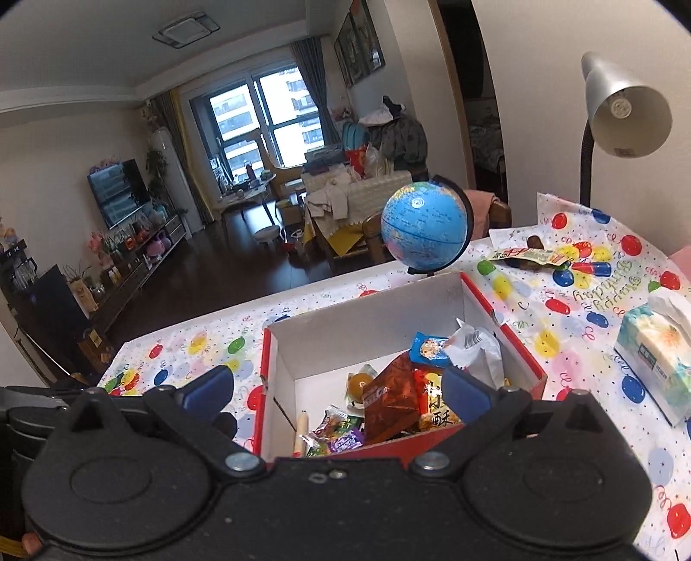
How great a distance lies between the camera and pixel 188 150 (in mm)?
4186

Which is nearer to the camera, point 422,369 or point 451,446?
point 451,446

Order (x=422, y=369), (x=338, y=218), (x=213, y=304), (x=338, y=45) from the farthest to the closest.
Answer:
1. (x=338, y=45)
2. (x=213, y=304)
3. (x=338, y=218)
4. (x=422, y=369)

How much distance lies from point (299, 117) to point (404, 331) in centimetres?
484.1

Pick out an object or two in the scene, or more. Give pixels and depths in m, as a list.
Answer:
- globe (423, 227): 0.433 m

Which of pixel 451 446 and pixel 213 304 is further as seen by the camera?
pixel 213 304

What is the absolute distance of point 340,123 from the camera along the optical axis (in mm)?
4270

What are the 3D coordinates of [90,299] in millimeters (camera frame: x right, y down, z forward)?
(-2121, 43, 2150)

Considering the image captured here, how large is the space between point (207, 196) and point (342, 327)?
4905 mm

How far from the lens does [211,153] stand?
14.696ft

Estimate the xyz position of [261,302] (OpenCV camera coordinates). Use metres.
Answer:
(-0.174, 0.018, 0.715)

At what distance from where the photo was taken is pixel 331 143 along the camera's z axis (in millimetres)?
4518

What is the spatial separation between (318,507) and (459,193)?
495 millimetres

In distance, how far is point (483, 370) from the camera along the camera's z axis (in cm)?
28.9

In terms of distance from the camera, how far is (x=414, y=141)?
1891 millimetres

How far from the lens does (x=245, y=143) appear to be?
4490mm

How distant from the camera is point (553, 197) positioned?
54.8cm

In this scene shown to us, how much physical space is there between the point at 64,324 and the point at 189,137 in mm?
3597
